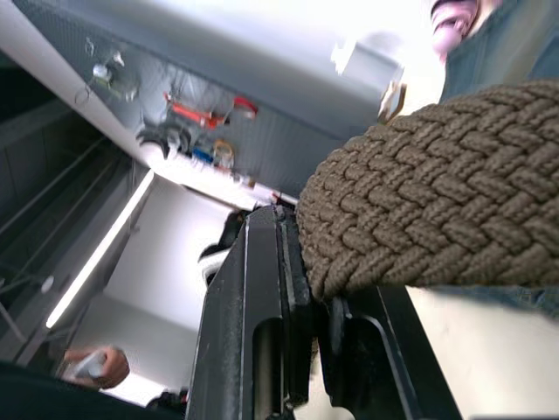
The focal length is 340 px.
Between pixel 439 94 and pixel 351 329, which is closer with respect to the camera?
pixel 351 329

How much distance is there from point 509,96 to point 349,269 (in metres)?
0.043

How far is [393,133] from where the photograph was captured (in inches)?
2.62

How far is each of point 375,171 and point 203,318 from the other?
4.2cm

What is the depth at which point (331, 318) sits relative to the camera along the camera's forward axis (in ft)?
0.206

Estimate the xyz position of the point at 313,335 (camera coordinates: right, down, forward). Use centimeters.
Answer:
(0.7, 2.4, 6.3)

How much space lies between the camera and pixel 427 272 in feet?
0.186

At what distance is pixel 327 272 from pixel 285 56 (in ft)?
3.376

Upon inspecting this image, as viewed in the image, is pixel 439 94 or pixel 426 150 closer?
pixel 426 150

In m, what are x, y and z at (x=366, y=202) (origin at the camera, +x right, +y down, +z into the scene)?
(0.016, 0.000, 0.063)

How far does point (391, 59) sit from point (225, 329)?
884 mm

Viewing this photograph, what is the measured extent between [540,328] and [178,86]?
45.32 inches

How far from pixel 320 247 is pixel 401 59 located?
2.896ft

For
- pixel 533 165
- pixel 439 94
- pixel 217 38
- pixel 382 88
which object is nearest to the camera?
pixel 533 165

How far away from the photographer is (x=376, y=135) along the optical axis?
68 mm

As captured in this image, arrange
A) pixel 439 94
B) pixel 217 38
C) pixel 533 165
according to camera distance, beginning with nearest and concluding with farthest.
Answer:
pixel 533 165 → pixel 439 94 → pixel 217 38

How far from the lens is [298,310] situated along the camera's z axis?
6.1 centimetres

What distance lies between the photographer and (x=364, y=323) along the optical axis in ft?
0.198

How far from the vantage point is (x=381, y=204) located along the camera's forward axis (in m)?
0.061

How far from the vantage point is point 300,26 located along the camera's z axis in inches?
33.87

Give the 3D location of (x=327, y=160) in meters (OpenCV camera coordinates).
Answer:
(0.011, -0.010, 0.075)

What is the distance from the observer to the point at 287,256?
0.226ft

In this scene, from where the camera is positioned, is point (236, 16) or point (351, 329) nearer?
point (351, 329)
